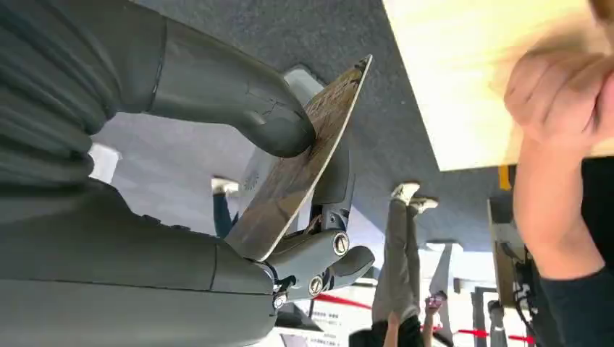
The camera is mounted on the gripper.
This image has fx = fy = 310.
camera depth of the surface at (x=283, y=67) (mm): 1373
camera depth of the surface at (x=537, y=109) (mm): 273
camera depth of the surface at (x=476, y=23) (mm): 273
camera depth of the surface at (x=451, y=76) (mm): 329
